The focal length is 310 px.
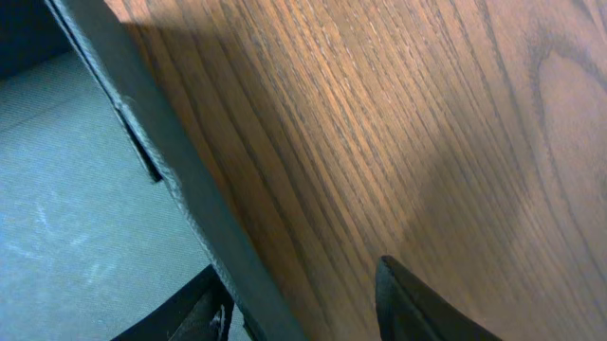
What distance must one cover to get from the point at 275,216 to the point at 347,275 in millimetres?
49

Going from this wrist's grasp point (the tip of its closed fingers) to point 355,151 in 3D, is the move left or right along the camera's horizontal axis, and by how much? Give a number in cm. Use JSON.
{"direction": "right", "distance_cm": 2.9}

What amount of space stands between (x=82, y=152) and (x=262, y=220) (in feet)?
0.28

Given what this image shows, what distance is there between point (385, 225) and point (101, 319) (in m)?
0.14

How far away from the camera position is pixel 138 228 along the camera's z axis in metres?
0.14

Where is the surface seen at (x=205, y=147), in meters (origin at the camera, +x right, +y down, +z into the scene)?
(-0.046, -0.010, 0.147)

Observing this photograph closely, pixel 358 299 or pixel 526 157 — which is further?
pixel 526 157

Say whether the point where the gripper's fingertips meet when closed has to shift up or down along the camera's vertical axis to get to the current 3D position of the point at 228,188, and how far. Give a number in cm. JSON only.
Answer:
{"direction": "up", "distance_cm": 2.6}

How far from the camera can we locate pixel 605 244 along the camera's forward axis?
19.3cm

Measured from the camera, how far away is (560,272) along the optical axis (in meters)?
0.19

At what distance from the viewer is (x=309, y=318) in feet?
0.51

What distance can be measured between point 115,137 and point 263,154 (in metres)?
0.07

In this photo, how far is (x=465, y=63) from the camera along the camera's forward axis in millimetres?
175

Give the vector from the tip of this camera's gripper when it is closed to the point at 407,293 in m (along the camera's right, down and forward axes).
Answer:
(0.024, -0.007, -0.026)

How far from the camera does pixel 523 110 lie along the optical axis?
0.598ft

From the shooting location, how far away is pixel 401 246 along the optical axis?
166mm

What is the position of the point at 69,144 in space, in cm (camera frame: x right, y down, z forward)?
(-10.3, -1.1, 13.5)

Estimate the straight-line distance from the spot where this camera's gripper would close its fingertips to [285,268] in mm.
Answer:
62

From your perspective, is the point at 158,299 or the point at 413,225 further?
the point at 413,225

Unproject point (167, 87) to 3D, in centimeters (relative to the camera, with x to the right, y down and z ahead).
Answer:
(-6.3, -3.8, 14.4)

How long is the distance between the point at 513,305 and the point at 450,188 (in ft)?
0.27

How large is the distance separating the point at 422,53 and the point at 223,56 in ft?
0.35

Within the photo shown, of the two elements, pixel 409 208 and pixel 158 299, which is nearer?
pixel 158 299

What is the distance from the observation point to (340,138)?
0.16 m

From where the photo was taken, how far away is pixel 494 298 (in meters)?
0.18
